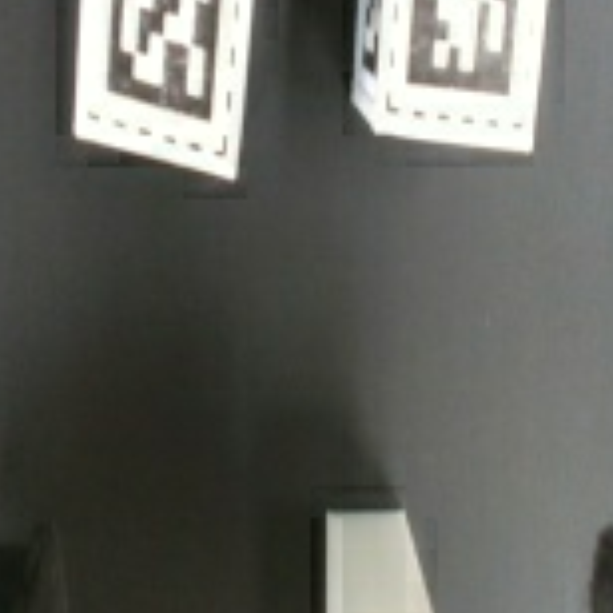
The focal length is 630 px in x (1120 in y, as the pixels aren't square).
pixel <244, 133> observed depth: 0.148 m
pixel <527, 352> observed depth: 0.162 m
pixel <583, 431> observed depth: 0.167 m
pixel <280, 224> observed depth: 0.153 m
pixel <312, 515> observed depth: 0.165 m
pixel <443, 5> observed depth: 0.118 m
